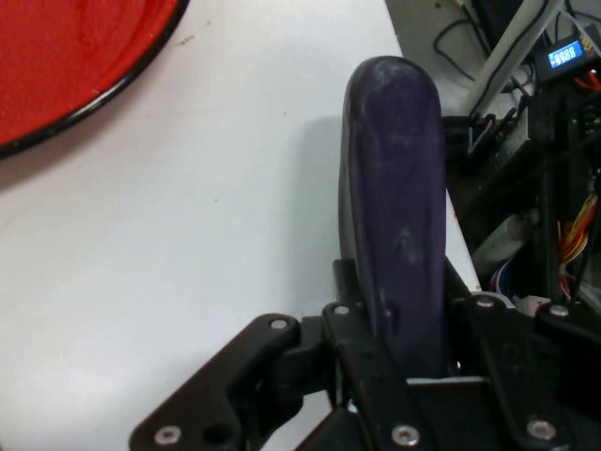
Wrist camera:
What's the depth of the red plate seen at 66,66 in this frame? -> 245 mm.
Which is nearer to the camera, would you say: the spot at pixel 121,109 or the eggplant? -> The eggplant.
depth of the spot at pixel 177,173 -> 238 mm.
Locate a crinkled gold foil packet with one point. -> Not in view.
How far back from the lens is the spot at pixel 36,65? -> 243 mm.
